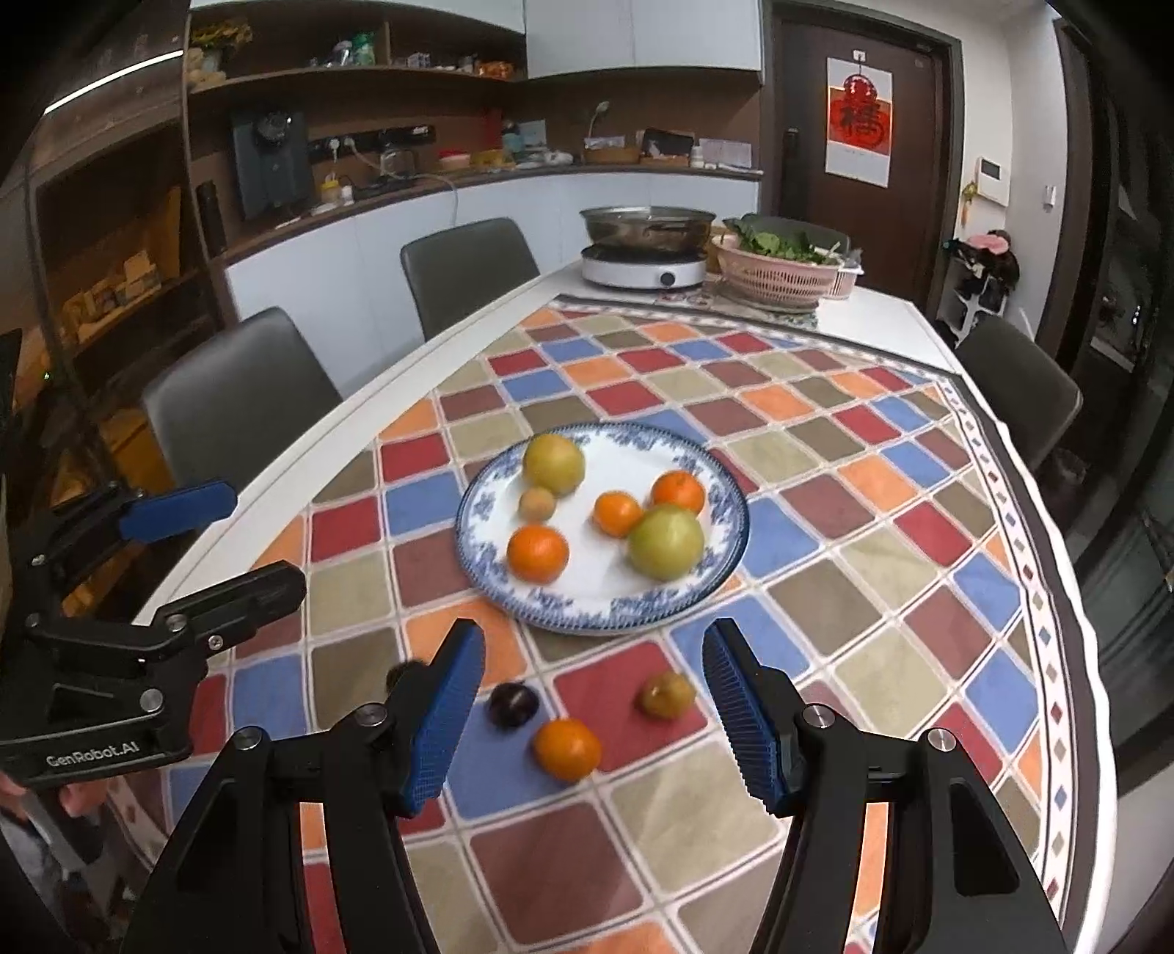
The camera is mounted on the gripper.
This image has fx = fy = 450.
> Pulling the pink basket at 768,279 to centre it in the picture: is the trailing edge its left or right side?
Right
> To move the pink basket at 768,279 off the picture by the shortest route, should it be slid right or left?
Right
